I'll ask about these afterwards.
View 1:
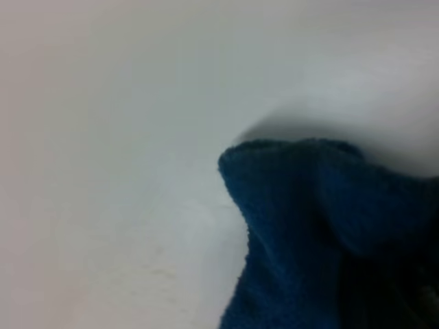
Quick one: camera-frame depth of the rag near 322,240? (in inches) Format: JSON {"result_in": 4.7}
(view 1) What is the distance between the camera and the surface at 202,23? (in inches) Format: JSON {"result_in": 4.7}
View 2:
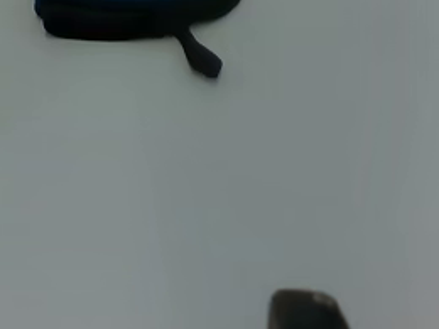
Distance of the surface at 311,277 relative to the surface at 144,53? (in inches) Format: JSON {"result_in": 6.0}
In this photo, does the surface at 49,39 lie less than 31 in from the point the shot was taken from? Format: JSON {"result": true}
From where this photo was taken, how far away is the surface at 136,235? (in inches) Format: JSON {"result_in": 20.1}
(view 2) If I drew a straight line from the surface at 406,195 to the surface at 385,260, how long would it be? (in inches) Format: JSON {"result_in": 1.5}
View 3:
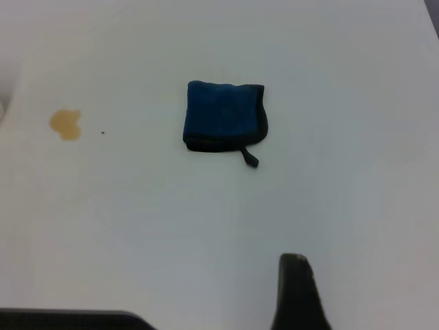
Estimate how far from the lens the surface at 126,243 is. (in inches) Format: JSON {"result_in": 19.7}
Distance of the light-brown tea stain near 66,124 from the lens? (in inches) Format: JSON {"result_in": 23.6}
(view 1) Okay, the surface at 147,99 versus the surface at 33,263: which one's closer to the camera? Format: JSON {"result": "surface at 147,99"}
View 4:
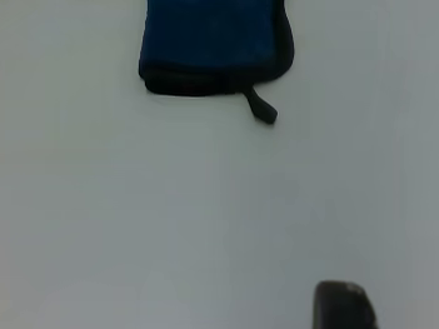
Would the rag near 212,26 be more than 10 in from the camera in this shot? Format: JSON {"result": true}
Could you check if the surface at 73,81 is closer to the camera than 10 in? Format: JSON {"result": false}
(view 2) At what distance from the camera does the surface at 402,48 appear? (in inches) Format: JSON {"result_in": 22.7}
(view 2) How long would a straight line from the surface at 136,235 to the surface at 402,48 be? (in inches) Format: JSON {"result_in": 7.3}
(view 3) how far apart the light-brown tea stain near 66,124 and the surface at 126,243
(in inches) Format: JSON {"result_in": 8.2}
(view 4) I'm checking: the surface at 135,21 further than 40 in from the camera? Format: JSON {"result": false}
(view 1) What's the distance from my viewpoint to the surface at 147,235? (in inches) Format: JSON {"result_in": 5.9}
